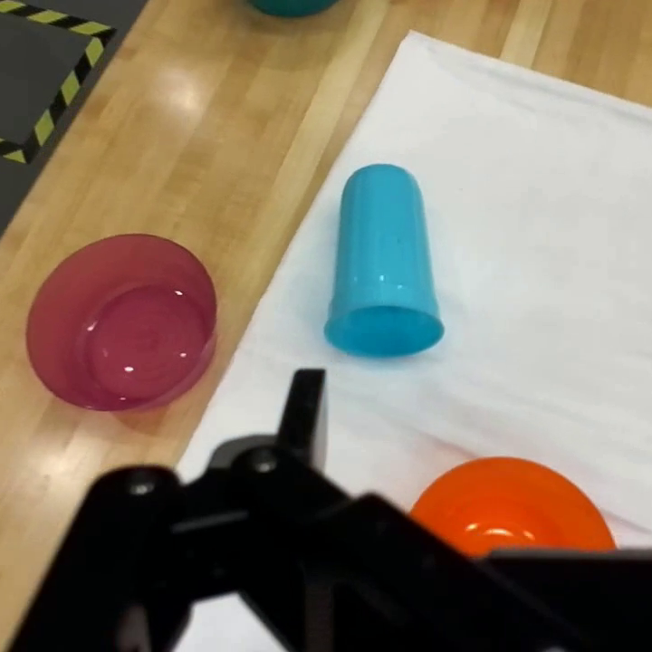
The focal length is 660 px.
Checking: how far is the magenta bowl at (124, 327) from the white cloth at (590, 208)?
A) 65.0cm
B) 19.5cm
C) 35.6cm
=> C
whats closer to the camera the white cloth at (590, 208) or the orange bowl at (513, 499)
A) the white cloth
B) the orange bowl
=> B
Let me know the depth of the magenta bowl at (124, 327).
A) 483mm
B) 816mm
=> A
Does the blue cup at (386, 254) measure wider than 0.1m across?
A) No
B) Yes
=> A
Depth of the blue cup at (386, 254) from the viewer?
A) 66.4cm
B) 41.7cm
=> B
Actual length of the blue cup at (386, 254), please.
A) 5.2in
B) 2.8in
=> A
